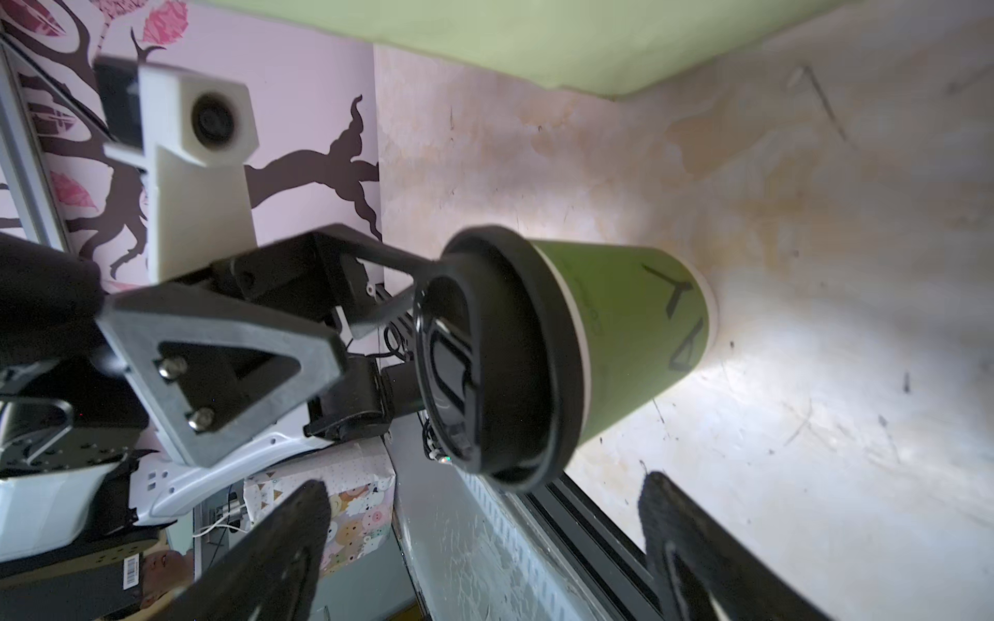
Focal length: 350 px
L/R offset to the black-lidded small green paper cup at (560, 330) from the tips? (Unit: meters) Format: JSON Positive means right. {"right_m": 0.022}
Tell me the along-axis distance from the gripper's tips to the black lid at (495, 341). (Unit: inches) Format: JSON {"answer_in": 0.7}
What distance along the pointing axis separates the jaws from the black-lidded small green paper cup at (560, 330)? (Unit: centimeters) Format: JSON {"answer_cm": 1.9}
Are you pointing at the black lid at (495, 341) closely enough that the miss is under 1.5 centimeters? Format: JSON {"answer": false}
